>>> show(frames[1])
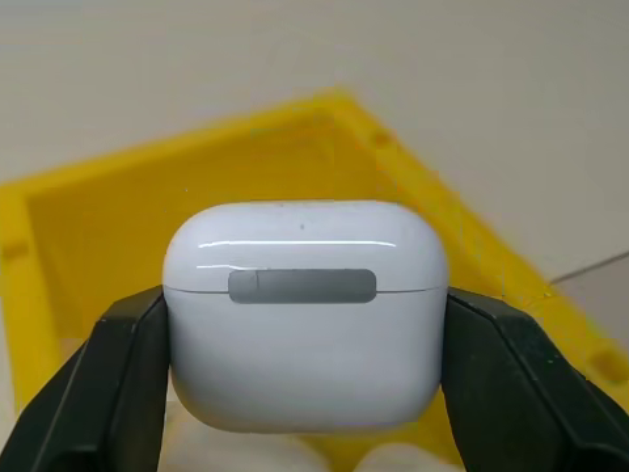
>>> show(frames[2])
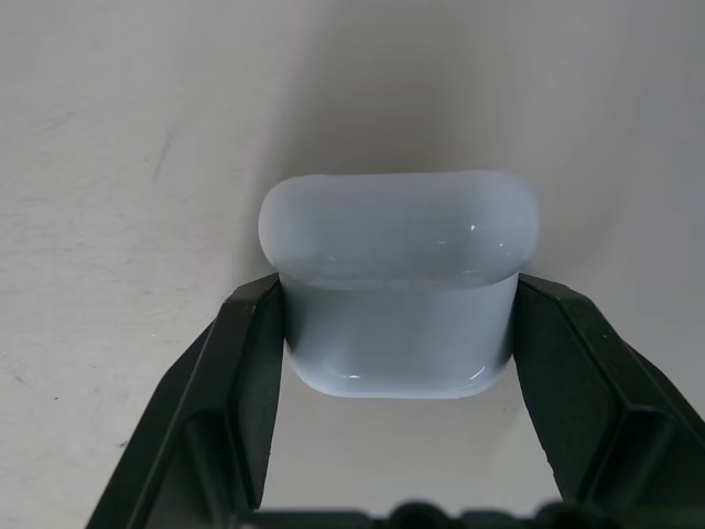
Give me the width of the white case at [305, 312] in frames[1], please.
approx. 0.046 m
